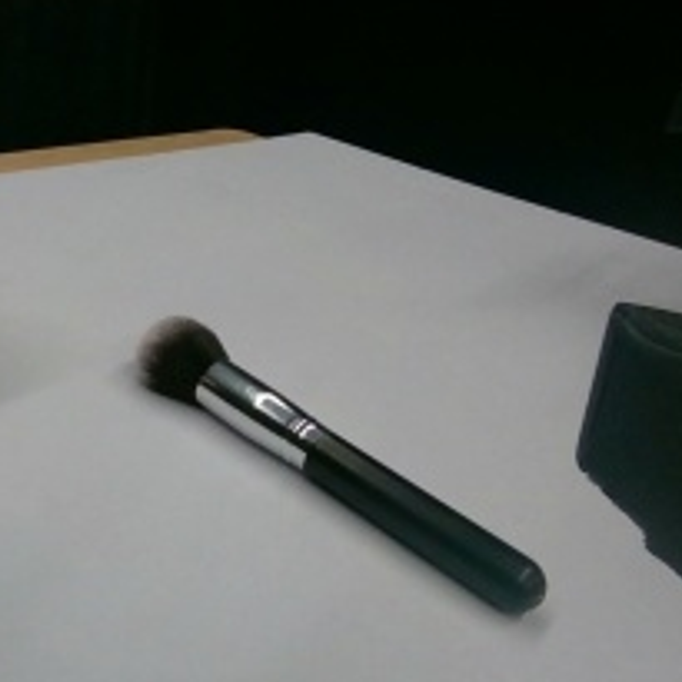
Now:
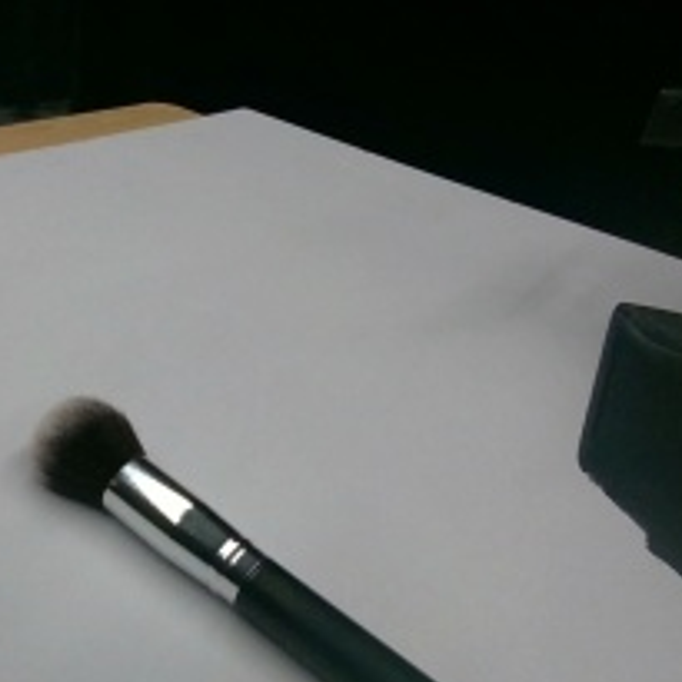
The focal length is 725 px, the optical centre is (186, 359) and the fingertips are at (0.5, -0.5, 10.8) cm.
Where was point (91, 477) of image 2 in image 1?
[186, 373]
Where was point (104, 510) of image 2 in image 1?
[196, 403]
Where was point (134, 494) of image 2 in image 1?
[221, 385]
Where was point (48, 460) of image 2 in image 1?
[151, 360]
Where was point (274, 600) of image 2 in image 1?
[335, 461]
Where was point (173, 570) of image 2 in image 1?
[253, 446]
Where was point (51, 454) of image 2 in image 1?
[155, 355]
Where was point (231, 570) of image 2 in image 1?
[300, 440]
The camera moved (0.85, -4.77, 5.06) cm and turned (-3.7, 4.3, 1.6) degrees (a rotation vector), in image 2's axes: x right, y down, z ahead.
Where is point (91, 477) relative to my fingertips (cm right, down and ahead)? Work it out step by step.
In image 1: (186, 373)
Lens distortion: small
Without the rotation = (186, 373) rotated by (3.7, -4.3, -1.6) degrees = (131, 327)
Parallax in y = 327 - 477 = -150 px
Pixels from centre = 327 - 359 = -32 px
Depth = (focal length * move down - pixels from centre * move ahead) / parallax = (725 * (-4.77) - (-32) * 5.06) / (-150) = (-3458.25 - (-161.92)) / (-150) = -3296.33 / (-150) = 22.0 cm
Right of the camera = (x - centre x) * depth / focal length = (91 - 186) * 22.0 / 725 = -2.9 cm
Down from the camera = (y - centre y) * depth / focal length = (477 - 359) * 22.0 / 725 = 3.6 cm
From the fingertips = (right, down, depth) - fingertips = (-2.9, 3.6, 22.0) - (0.5, -0.5, 10.8) = (-3.4, 4.1, 11.2) cm
Between the fingers? no
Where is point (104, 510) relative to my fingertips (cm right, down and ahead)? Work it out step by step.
In image 1: (196, 403)
Lens distortion: small
Without the rotation = (196, 403) rotated by (3.7, -4.3, -1.6) degrees = (142, 357)
Parallax in y = 357 - 510 = -153 px
Pixels from centre = 357 - 359 = -2 px
Depth = (focal length * move down - pixels from centre * move ahead) / parallax = (725 * (-4.77) - (-2) * 5.06) / (-153) = (-3458.25 - (-10.12)) / (-153) = -3448.13 / (-153) = 22.5 cm
Right of the camera = (x - centre x) * depth / focal length = (104 - 186) * 22.5 / 725 = -2.5 cm
Down from the camera = (y - centre y) * depth / focal length = (510 - 359) * 22.5 / 725 = 4.7 cm
From the fingertips = (right, down, depth) - fingertips = (-2.5, 4.7, 22.5) - (0.5, -0.5, 10.8) = (-3.0, 5.2, 11.7) cm
Between the fingers? no
